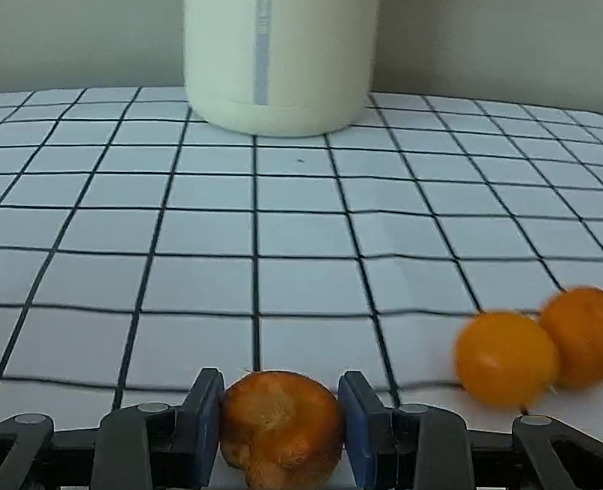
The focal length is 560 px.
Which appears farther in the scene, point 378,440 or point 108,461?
point 378,440

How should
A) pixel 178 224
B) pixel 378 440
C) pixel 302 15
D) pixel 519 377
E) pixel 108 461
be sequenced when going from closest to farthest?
1. pixel 108 461
2. pixel 378 440
3. pixel 519 377
4. pixel 178 224
5. pixel 302 15

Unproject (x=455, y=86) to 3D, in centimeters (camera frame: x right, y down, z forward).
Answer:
(14.4, -14.8, 49.4)

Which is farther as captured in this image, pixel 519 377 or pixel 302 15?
pixel 302 15

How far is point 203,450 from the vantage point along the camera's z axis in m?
0.10

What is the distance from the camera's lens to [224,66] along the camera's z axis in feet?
1.12

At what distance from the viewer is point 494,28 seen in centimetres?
46.7

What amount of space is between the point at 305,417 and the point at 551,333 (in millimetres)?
110

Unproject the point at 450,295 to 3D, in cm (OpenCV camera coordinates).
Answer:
(6.6, 2.2, 24.1)

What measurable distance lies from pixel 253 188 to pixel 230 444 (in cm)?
19.7

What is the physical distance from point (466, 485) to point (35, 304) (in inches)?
7.68

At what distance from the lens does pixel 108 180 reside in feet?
1.00

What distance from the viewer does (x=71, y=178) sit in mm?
305

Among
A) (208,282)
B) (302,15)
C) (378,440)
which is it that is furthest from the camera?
(302,15)

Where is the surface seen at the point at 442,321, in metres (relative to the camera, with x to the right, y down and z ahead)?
(0.058, 0.031, 0.225)

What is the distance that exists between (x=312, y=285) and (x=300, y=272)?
0.035 ft

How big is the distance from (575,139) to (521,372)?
31.4cm

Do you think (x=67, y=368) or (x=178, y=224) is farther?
(x=178, y=224)

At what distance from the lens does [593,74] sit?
492mm

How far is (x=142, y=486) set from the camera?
0.240ft

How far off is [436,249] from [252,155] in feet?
0.43

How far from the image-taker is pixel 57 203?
281 mm

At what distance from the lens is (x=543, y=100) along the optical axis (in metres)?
0.51
